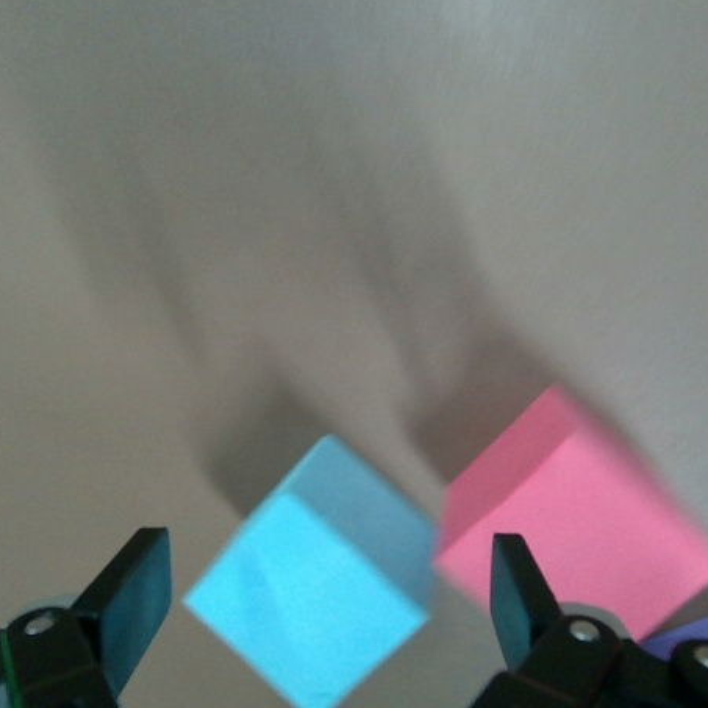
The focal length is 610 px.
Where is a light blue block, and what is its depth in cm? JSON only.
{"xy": [314, 571], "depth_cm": 19.5}
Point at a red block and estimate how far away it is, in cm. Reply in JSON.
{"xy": [582, 508], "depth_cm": 17.4}
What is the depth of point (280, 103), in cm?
22.9
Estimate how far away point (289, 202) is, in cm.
23.5
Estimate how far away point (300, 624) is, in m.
0.199
